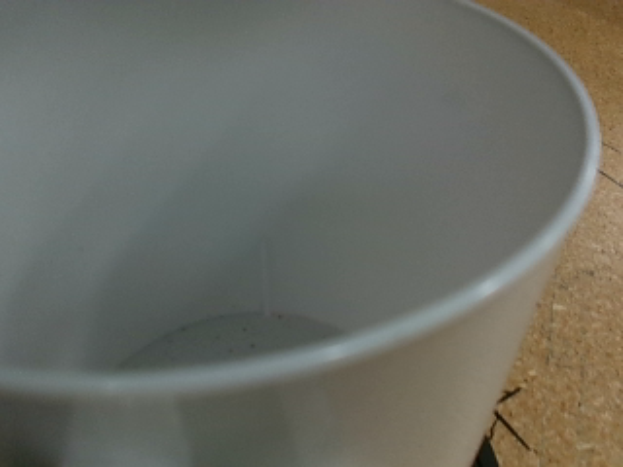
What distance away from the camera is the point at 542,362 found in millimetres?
215

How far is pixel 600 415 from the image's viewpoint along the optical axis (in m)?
0.198

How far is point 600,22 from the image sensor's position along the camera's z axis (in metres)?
0.465

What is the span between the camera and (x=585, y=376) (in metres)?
0.210

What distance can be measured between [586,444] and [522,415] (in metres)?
0.020

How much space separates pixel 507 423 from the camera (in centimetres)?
19.5

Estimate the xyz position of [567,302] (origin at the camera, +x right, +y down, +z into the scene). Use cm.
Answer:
(9.7, 2.7, 23.7)

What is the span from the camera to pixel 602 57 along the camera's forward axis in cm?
41.4

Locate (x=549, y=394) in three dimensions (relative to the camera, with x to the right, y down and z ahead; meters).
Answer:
(0.078, 0.055, 0.204)

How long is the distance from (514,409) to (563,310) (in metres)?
0.054

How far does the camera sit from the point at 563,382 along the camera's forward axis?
0.208 metres

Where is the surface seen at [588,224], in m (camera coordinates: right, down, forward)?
(0.123, -0.004, 0.275)

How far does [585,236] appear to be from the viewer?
0.882ft

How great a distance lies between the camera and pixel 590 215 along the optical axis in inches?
11.03

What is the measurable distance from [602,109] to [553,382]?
212 mm
